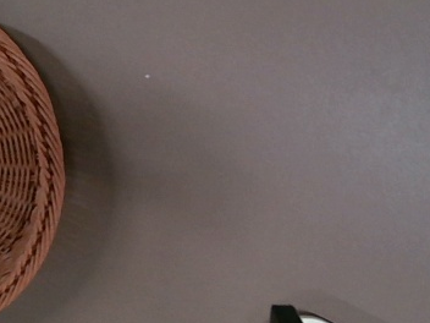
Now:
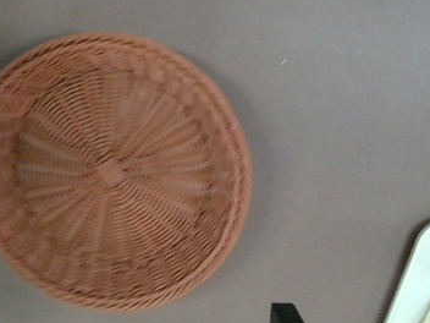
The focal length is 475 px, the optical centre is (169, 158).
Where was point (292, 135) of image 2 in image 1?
[143, 166]
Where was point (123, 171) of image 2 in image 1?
out of view
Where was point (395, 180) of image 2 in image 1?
[257, 252]
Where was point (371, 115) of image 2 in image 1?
[240, 164]
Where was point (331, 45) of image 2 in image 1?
[205, 67]
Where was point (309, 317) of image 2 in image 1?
out of view
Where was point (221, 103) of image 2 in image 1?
[41, 99]
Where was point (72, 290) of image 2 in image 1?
out of view
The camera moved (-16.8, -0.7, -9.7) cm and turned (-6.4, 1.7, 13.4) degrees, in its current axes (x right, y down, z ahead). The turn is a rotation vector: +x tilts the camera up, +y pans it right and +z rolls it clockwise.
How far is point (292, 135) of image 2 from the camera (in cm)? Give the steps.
Match in image 1: (143, 166)
Lens distortion: small
With the camera's turn undone = (143, 166) rotated by (6.4, -1.7, -13.4) degrees = (125, 121)
Parallax in x = 125 - 292 = -167 px
Pixels from centre = 125 - 169 = -44 px
Depth = (focal length * move right - pixels from centre * move ahead) / parallax = (475 * (-16.8) - (-44) * (-9.7)) / (-167) = (-7980 - 426.8) / (-167) = -8406.8 / (-167) = 50.3 cm
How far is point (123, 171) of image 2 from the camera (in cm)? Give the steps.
Match in image 1: out of view, so can't triangulate
Depth ~ 51.0 cm
